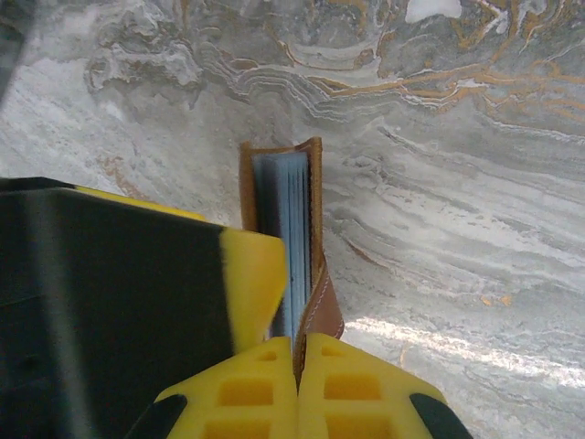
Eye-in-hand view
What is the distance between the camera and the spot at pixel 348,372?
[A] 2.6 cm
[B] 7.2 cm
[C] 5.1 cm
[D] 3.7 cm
B
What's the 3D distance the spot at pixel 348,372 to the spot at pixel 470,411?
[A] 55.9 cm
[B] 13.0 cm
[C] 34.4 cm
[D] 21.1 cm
B
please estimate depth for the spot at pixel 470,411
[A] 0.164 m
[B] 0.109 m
A
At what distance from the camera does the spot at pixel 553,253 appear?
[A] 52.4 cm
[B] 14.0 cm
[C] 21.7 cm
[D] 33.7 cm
B
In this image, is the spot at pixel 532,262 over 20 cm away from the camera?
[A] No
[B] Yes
A
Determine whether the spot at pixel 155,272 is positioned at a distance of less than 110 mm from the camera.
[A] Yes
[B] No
A
